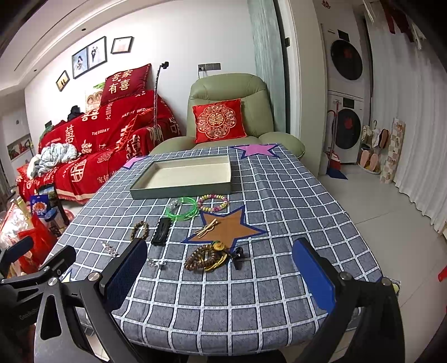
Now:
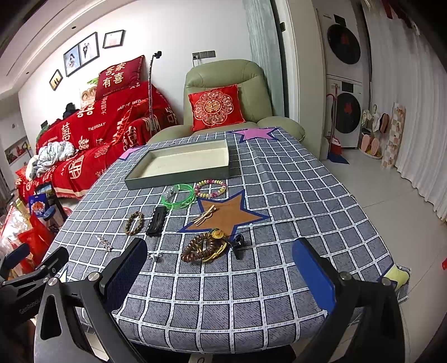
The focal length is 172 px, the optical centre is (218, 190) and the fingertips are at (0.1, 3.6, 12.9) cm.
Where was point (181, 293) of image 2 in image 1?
[184, 298]
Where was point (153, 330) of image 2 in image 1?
[156, 332]
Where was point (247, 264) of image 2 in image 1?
[245, 274]
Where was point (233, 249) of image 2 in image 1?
[233, 260]
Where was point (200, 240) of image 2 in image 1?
[202, 251]
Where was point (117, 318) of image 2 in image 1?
[121, 320]
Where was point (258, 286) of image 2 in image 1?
[254, 294]
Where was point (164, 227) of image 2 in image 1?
[168, 237]
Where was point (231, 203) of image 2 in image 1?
[231, 218]
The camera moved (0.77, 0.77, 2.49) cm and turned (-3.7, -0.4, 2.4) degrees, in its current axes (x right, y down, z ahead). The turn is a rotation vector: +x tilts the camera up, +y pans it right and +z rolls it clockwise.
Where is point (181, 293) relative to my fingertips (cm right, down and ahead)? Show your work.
Same point in image 1: (184, 298)
Lens distortion: noticeable, but triangulation still works here
Corrected for the turn = (184, 298) rotated by (3.7, 0.4, -2.4) degrees = (191, 284)
Parallax in x = 191 - 181 = 10 px
Pixels from centre = 191 - 218 = -27 px
Depth = (focal length * move right - pixels from centre * move ahead) / parallax = (172 * 0.77 - (-27) * 2.49) / 10 = (132.44 - (-67.23)) / 10 = 199.67 / 10 = 20.0 cm
Right of the camera ≈ -5.0 cm
Down from the camera ≈ 13.9 cm
Offset = (right, down, depth) - fingertips = (-5.0, 13.9, 20.0) - (0.1, 3.6, 12.9) = (-5.1, 10.3, 7.1) cm
Would closing now pinch that exact spot? no
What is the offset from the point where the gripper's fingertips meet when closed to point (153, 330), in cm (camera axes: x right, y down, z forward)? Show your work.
Same point in image 1: (156, 332)
Lens distortion: too large to triangulate
Depth by eye ≈ 15.5 cm
Right of the camera ≈ -8.5 cm
Down from the camera ≈ 18.2 cm
Offset = (right, down, depth) - fingertips = (-8.5, 18.2, 15.5) - (0.1, 3.6, 12.9) = (-8.6, 14.6, 2.6) cm
Would closing now pinch that exact spot? no
